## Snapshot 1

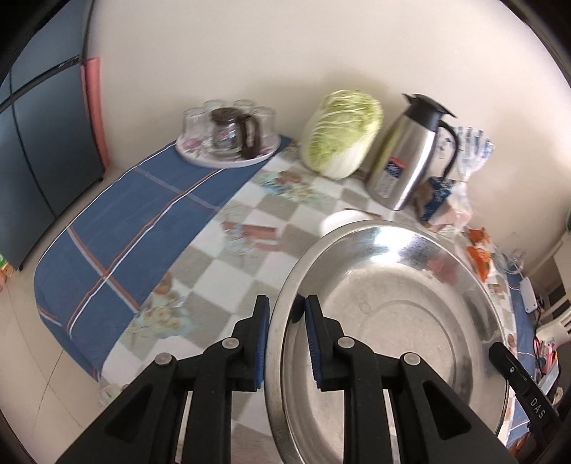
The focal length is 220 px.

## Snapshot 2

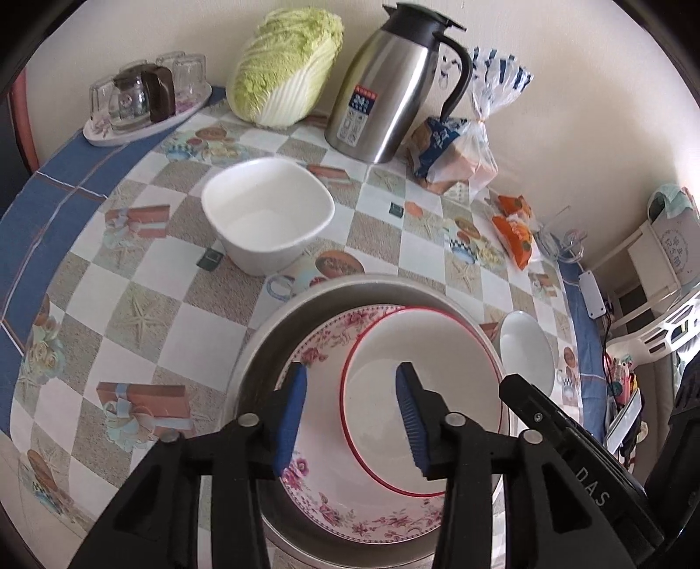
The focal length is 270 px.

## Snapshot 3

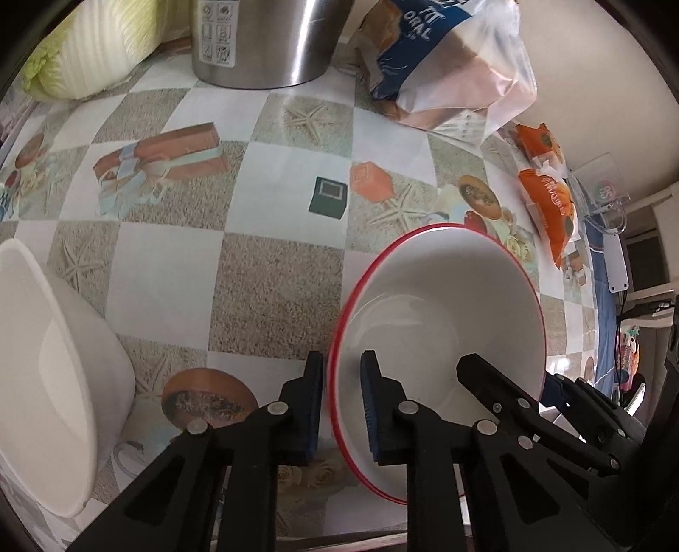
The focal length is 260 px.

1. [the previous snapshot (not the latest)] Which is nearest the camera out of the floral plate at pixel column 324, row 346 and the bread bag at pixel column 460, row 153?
floral plate
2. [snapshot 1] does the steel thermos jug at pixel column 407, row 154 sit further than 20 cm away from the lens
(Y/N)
Y
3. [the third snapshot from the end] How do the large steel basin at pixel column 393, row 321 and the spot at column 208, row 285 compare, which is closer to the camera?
large steel basin at pixel column 393, row 321
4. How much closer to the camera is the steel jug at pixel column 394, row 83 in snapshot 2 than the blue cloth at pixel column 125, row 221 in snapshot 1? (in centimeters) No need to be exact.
5
